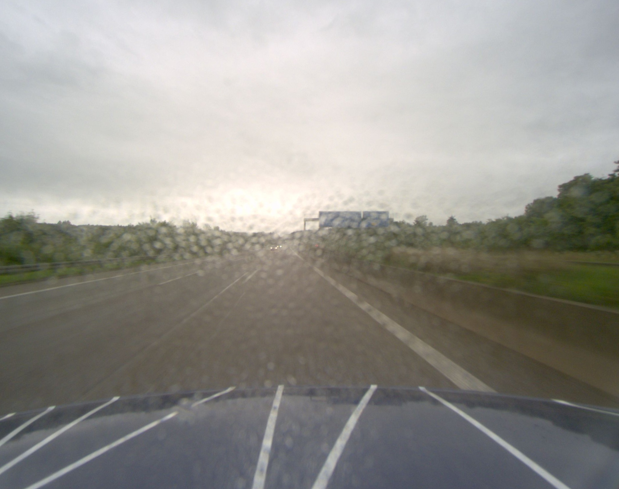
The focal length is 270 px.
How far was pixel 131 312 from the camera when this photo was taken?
6659 millimetres

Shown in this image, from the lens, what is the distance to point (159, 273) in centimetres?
1628

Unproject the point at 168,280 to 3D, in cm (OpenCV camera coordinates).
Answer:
(-718, 180, 1321)

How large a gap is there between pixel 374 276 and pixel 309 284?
2716 mm

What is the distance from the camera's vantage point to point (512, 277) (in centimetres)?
492

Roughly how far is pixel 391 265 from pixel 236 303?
5.71 m

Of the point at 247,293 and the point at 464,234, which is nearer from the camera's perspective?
the point at 247,293

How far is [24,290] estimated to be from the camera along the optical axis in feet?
33.2

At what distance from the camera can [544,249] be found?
113 feet

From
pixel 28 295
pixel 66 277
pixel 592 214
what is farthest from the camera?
pixel 592 214

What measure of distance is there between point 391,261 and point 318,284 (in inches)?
126

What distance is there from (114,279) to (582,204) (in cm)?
4737

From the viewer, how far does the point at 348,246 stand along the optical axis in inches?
666

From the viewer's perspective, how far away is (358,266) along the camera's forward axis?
480 inches

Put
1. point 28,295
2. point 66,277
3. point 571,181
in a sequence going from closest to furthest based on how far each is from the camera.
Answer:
point 28,295 < point 66,277 < point 571,181

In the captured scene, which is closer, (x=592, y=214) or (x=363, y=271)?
(x=363, y=271)

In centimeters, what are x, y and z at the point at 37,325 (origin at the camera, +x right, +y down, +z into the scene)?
(-617, 183, 558)

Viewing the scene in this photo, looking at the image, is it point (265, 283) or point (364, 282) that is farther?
point (265, 283)

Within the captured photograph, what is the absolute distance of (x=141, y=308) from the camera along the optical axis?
7.25 metres

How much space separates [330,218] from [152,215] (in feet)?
117

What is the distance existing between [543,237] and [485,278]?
36.4m

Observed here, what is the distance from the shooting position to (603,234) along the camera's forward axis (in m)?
31.3

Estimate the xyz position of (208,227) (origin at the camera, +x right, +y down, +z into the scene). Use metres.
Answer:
(-26.23, -4.50, 68.04)
